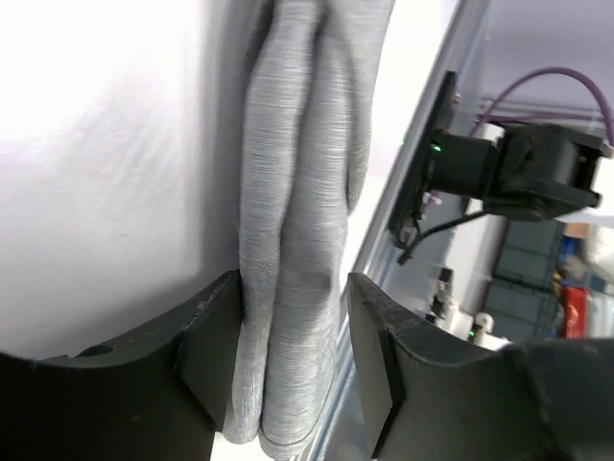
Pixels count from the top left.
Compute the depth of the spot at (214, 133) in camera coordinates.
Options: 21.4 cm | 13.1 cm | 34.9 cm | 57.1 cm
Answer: 13.1 cm
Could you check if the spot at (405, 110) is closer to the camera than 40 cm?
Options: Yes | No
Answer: Yes
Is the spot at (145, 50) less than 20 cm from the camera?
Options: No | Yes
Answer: Yes
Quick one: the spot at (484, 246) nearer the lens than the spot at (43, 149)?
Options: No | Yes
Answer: No
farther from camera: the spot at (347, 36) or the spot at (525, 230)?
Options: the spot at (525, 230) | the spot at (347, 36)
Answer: the spot at (525, 230)
